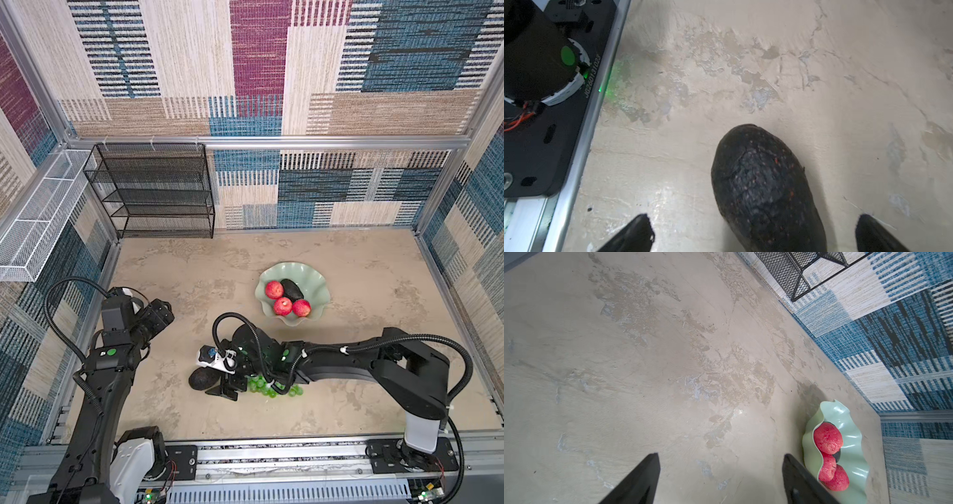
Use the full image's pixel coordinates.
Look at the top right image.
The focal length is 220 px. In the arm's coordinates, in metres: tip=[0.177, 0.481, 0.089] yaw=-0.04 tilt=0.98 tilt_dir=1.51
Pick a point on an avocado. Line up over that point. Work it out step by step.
Avocado: pixel (762, 182)
Where the gripper would land: (750, 232)
Error right in the image ≈ 0.006 m
Error up in the image ≈ 0.021 m
Image right, in the arm's axes = (cos(yaw), sin(yaw)) = (cos(-0.04), sin(-0.04)) = (0.999, -0.040)
Image up, in the arm's axes = (-sin(yaw), cos(yaw)) = (0.040, 0.999)
Move = error right * image right + error up * image up = 0.006 * (0.999, -0.040) + 0.021 * (0.040, 0.999) = (0.007, 0.021) m
New position = tip + move = (0.177, 0.481) + (0.007, 0.021) = (0.184, 0.502) m
Distance to move = sqrt(0.007^2 + 0.021^2) = 0.022 m
Lined up to begin with (within 0.02 m)? 0.022 >= 0.02, so no
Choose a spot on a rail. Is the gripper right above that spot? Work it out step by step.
Rail: pixel (588, 132)
Where the gripper would land: (750, 232)
Error right in the image ≈ -0.137 m
Error up in the image ≈ 0.073 m
Image right, in the arm's axes = (cos(yaw), sin(yaw)) = (cos(-0.04), sin(-0.04)) = (0.999, -0.040)
Image up, in the arm's axes = (-sin(yaw), cos(yaw)) = (0.040, 0.999)
Move = error right * image right + error up * image up = -0.137 * (0.999, -0.040) + 0.073 * (0.040, 0.999) = (-0.134, 0.078) m
New position = tip + move = (0.177, 0.481) + (-0.134, 0.078) = (0.043, 0.559) m
Distance to move = sqrt((-0.134)^2 + 0.078^2) = 0.155 m
Lined up (within 0.02 m)? 0.155 >= 0.02, so no
